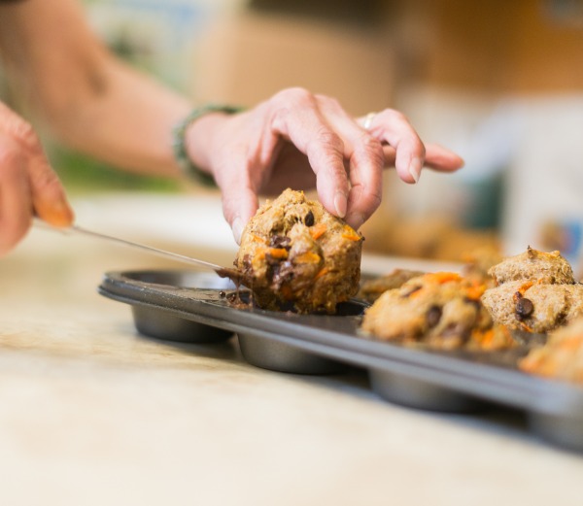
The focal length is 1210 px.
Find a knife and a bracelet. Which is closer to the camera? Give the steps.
Knife: pixel (147, 249), depth ≈ 65.7 cm
Bracelet: pixel (182, 141), depth ≈ 88.1 cm
Compare the depths: 65.7 < 88.1
Answer: knife
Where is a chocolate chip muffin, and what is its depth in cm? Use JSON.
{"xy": [435, 315], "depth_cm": 56.9}
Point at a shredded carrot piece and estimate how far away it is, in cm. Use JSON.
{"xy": [442, 277], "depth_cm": 60.0}
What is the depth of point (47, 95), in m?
1.096
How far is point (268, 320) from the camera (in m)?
0.590
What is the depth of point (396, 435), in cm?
53.0
